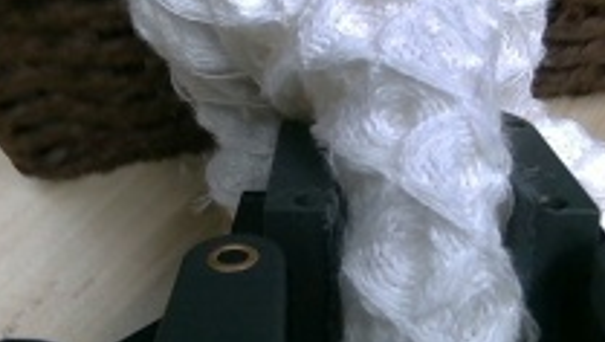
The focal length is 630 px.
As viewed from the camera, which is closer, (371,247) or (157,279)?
(371,247)

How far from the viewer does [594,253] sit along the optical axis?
0.070 m

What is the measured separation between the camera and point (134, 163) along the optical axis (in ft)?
0.569

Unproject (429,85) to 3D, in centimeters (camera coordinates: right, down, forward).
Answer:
(1.5, -1.0, 7.3)

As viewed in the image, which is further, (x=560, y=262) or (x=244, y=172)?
(x=244, y=172)

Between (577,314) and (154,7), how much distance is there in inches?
2.68

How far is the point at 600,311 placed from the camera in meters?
0.067

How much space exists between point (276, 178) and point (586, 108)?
5.36 inches

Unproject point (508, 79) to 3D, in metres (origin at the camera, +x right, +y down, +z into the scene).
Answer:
(0.031, -0.014, 0.091)

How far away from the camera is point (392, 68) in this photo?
0.073 meters

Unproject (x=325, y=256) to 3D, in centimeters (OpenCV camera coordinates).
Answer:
(0.3, 1.0, 7.7)

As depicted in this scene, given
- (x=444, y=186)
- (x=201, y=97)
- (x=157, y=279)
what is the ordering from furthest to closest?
(x=157, y=279)
(x=201, y=97)
(x=444, y=186)

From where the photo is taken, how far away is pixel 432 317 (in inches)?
2.76

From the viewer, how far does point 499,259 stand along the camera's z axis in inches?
2.82

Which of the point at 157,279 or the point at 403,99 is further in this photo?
the point at 157,279

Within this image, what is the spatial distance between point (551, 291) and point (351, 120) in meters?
0.032

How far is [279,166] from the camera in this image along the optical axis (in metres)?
0.084

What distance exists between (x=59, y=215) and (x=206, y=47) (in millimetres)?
101

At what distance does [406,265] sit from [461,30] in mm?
30

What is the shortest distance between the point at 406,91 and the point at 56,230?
0.406ft

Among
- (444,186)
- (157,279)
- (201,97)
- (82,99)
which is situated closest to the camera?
(444,186)

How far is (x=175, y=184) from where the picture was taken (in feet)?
0.570

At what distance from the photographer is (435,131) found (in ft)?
0.238
